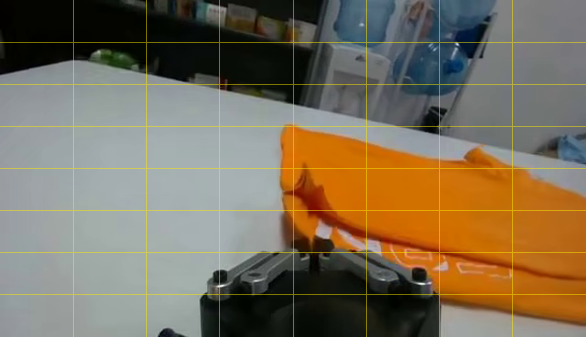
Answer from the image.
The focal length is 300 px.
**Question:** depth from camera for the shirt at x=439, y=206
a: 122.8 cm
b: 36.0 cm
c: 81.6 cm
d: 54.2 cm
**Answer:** b

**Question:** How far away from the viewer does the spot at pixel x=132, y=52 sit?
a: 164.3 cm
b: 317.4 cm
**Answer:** a

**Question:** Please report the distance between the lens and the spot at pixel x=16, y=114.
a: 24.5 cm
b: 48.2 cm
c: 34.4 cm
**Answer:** c

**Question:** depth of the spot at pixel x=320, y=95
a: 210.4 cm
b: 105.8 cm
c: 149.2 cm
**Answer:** c

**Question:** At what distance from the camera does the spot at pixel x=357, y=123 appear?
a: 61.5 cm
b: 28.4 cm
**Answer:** a

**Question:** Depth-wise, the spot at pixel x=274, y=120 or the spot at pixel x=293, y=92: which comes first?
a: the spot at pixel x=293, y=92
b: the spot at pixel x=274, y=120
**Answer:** b

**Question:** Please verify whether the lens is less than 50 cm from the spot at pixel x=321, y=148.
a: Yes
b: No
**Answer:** a

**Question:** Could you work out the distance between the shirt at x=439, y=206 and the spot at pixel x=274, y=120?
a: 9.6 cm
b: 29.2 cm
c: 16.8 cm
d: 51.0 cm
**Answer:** b

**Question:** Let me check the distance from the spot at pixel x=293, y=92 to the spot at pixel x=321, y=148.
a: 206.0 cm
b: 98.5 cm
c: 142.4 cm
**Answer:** c

